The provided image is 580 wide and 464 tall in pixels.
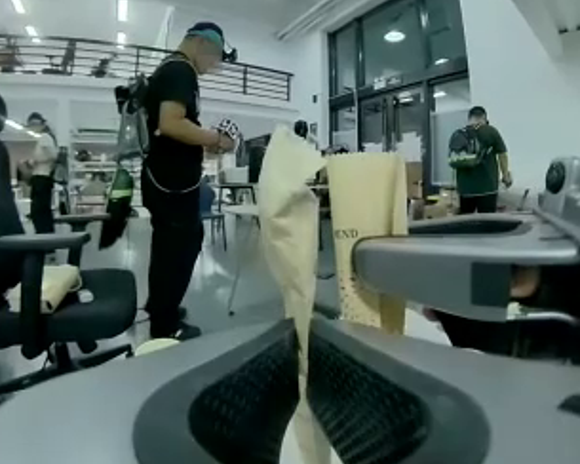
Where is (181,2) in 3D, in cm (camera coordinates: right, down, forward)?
(-264.8, -530.4, 516.8)

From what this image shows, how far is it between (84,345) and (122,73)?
6.439 meters

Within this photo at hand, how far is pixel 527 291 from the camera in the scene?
0.106 m

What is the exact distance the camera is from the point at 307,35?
20.345 feet

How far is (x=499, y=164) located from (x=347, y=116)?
4.069m

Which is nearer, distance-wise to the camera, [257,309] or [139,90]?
[139,90]

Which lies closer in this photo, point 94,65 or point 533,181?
point 533,181

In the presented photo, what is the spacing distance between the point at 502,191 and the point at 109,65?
24.700 feet

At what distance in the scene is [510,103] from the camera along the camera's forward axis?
3042 mm

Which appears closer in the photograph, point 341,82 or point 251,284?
point 251,284

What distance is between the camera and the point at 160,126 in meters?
1.139

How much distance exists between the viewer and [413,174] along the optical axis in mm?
4857

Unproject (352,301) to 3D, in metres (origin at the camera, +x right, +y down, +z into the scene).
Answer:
(0.034, 0.039, 0.158)

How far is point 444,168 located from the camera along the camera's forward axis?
14.590ft

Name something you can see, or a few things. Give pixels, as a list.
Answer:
- tan paper packet (295, 250)

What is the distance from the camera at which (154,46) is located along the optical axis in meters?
5.645

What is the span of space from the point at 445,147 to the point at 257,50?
5256 mm

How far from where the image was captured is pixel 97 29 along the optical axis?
4.675 meters
